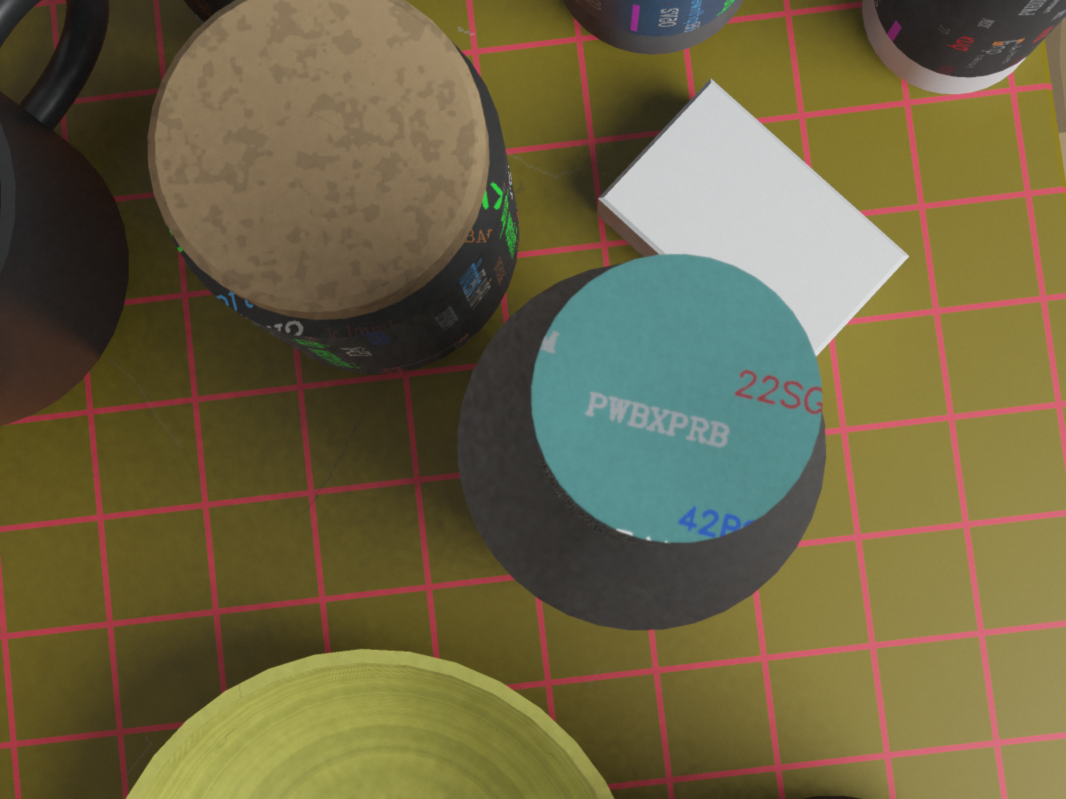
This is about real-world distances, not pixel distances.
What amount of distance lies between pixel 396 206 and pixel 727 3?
12.6cm

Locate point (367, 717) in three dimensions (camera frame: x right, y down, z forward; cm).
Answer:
(-4.0, 7.7, 37.7)

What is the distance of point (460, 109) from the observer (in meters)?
0.30

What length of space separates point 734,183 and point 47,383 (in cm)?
17.3

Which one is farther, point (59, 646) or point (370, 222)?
point (59, 646)

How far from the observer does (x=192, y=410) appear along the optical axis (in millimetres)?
396

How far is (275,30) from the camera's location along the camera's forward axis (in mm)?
300

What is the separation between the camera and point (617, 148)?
15.66 inches

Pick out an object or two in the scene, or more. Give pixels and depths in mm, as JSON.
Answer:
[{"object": "bottle", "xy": [645, 441], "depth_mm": 161}]

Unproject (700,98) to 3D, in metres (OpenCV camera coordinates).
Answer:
(0.040, -0.073, 0.376)

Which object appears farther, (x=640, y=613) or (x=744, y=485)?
(x=640, y=613)

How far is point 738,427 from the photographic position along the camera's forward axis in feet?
0.53

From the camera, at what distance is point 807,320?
1.216 ft

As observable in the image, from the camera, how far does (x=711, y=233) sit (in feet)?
1.22

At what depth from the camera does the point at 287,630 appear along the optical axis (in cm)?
39.0

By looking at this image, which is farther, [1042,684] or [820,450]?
[1042,684]

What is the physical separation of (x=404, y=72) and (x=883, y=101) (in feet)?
0.49

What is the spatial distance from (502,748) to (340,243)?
0.460 ft
